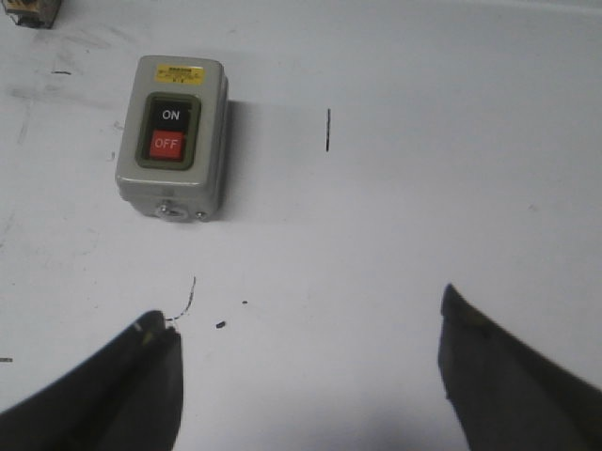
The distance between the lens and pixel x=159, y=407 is 4.1 inches.
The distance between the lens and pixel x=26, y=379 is 10.8 inches.
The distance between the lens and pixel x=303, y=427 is 10.8 inches.
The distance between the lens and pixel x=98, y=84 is 14.1 inches.
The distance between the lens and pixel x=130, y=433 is 3.5 inches.
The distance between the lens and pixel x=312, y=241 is 12.5 inches.
